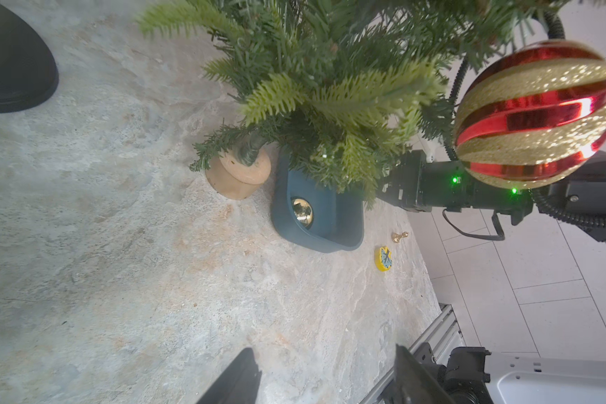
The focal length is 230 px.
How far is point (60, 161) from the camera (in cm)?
22.6
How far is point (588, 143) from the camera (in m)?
0.119
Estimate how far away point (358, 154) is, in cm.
15.7
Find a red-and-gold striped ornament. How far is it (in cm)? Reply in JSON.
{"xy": [538, 108], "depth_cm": 12.0}
